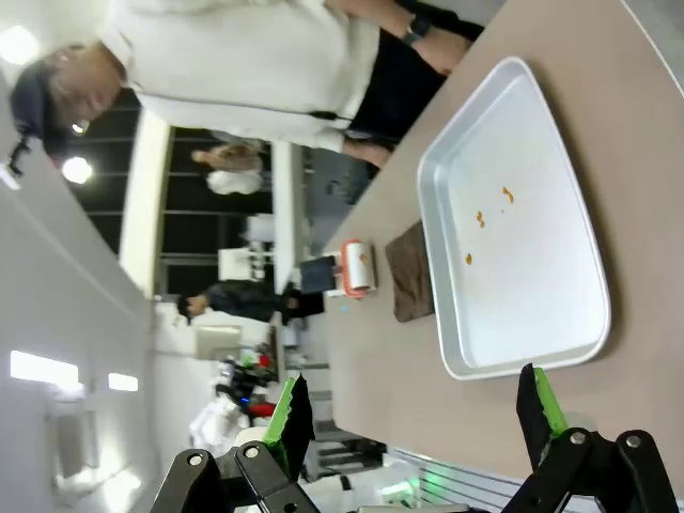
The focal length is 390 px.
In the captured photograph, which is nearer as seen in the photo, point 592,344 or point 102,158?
point 592,344

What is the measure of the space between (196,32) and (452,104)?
494mm

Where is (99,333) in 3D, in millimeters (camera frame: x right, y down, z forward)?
(-2418, 675, 3464)

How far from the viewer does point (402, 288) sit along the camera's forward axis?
71.6 cm

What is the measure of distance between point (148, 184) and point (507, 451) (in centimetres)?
640.5

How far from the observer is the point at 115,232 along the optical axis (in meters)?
5.479

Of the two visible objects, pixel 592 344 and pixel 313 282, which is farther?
pixel 313 282

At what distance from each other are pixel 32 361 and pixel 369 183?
8.615 ft

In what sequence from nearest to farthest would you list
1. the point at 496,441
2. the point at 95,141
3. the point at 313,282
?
1. the point at 496,441
2. the point at 313,282
3. the point at 95,141

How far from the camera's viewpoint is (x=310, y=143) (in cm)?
99.3

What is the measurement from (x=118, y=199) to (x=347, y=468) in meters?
5.375

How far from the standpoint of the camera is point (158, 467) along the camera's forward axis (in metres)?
4.850

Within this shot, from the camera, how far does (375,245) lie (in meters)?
0.868

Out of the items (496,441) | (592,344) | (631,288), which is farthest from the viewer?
(496,441)

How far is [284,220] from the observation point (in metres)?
2.254

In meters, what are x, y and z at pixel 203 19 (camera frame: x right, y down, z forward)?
(-0.251, -0.472, 0.608)

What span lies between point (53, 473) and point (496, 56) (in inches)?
128.17

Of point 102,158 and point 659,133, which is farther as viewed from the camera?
point 102,158

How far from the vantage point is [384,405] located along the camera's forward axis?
81.2 centimetres

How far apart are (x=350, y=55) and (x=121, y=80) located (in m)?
0.498

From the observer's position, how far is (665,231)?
239mm

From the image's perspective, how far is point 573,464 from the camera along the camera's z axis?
7.2 cm

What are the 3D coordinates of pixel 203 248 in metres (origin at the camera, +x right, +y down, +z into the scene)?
(-2.213, -0.328, 6.276)
